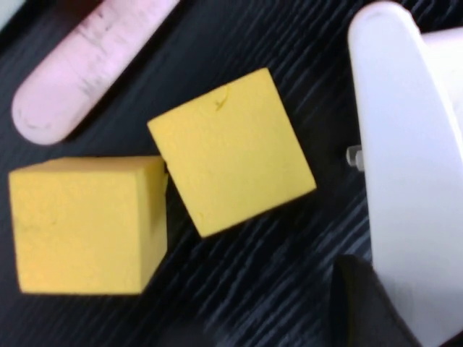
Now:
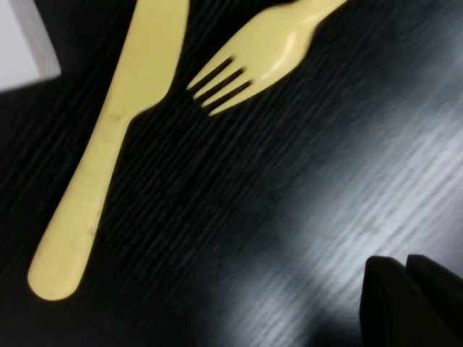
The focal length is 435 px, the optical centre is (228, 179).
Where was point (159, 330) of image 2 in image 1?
out of view
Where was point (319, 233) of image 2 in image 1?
out of view
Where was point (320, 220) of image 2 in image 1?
out of view
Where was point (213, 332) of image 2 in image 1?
out of view
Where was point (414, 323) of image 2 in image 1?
on the gripper
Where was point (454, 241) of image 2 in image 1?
out of view
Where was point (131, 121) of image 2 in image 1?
out of view
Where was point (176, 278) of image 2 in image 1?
out of view
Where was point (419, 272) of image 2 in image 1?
on the gripper
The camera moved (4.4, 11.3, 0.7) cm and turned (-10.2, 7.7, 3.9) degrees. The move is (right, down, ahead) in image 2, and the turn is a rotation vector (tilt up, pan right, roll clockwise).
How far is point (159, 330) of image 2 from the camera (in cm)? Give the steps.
Same point in image 1: out of view, so can't triangulate
Depth ≈ 22.2 cm
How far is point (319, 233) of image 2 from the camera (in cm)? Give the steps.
Same point in image 1: out of view, so can't triangulate
Depth ≈ 21.3 cm
